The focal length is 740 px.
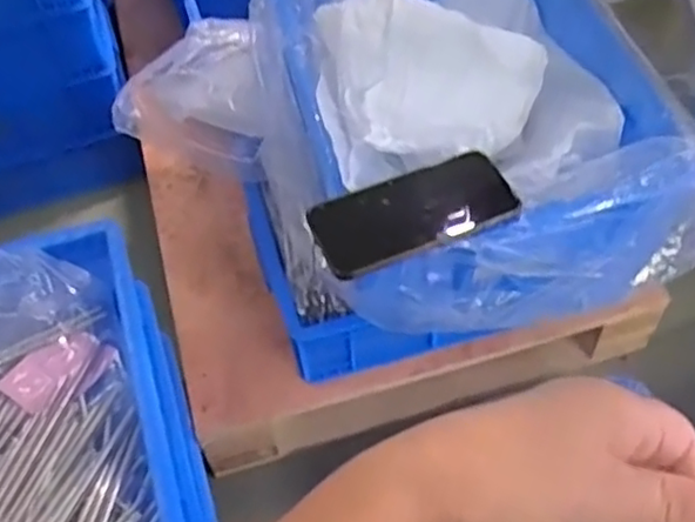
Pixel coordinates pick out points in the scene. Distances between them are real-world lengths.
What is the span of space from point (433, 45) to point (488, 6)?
0.568 ft

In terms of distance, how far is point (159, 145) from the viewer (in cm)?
102.1

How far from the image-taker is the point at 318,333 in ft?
2.465

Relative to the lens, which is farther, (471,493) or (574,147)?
(574,147)

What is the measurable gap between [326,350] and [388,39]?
330mm

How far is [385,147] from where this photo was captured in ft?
2.084

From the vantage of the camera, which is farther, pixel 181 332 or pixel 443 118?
pixel 181 332

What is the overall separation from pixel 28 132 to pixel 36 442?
53.7cm

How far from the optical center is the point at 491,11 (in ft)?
2.647

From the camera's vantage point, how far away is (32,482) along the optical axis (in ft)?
2.058

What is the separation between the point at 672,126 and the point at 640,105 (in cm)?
4.2

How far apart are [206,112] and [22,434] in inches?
15.07

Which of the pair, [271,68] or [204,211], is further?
[204,211]

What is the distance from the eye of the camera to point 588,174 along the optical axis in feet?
2.156

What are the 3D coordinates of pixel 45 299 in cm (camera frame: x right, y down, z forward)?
(-27.4, 3.5, 67.1)

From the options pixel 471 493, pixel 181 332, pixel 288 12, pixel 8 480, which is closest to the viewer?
pixel 471 493

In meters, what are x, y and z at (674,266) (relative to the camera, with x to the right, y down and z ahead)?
(0.282, 0.005, 0.637)

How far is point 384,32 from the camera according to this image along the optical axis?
0.664 meters

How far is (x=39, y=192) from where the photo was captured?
3.651 ft

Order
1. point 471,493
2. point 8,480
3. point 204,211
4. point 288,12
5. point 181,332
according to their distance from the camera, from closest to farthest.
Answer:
point 471,493 → point 8,480 → point 288,12 → point 181,332 → point 204,211

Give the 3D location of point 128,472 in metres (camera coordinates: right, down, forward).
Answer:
(-0.186, 0.179, 0.628)

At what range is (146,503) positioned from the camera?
0.622 metres

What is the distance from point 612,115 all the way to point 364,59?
23.4 centimetres
